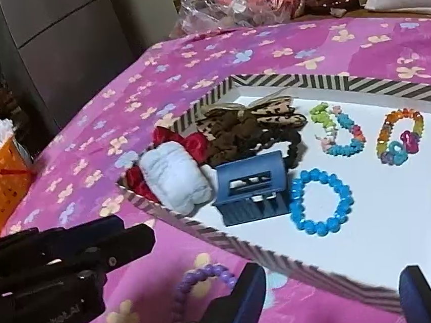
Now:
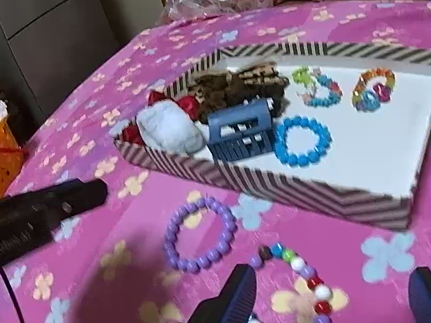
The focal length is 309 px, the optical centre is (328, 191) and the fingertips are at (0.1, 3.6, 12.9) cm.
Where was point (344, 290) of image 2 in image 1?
out of view
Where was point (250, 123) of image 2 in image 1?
[262, 175]
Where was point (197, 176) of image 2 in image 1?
[205, 238]
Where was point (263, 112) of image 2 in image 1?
[277, 167]
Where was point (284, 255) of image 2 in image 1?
out of view
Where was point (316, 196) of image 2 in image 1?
[336, 285]
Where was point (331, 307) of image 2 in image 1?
out of view
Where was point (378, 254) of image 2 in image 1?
out of view
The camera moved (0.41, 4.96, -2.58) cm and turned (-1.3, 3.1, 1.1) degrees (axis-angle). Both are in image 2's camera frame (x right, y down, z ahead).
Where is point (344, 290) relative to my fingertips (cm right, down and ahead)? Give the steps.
Same point in image 1: out of view, so can't triangulate
Depth by eye ~ 18.5 cm
Right of the camera ~ 1.0 cm
Down from the camera ~ 6.1 cm
Offset = (right, down, depth) - fingertips = (1.0, 6.1, 18.5) - (0.1, 3.6, 12.9) = (0.9, 2.5, 5.6) cm
Is that point where the fingertips would close? no
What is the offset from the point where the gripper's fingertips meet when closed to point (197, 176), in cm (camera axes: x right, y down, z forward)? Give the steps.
Same point in image 1: (205, 238)
Lens distortion: too large to triangulate
Depth by eye ~ 26.1 cm
Right of the camera ~ -11.8 cm
Down from the camera ~ -1.4 cm
Offset = (right, down, depth) - fingertips = (-11.8, -1.4, 26.1) - (0.1, 3.6, 12.9) = (-11.9, -5.0, 13.2) cm
Is that point where the fingertips would close? no
